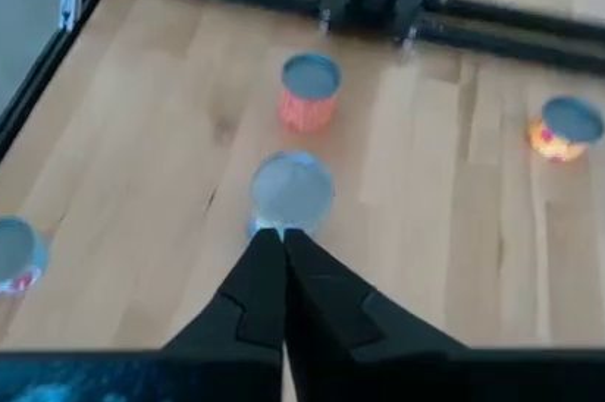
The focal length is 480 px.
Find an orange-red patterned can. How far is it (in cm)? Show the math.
Location: (567, 128)
Edge pixels: (547, 157), (586, 102)
Span in the image = √((586 - 547)² + (157 - 102)²) = 67 px
Actual span ≈ 7.4 cm
Distance = focal length · actual span / span in the image = 480 · 7.4 / 67 = 53.0 cm
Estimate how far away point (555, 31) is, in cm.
59.5
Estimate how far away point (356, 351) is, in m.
0.060
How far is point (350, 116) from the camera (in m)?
0.544
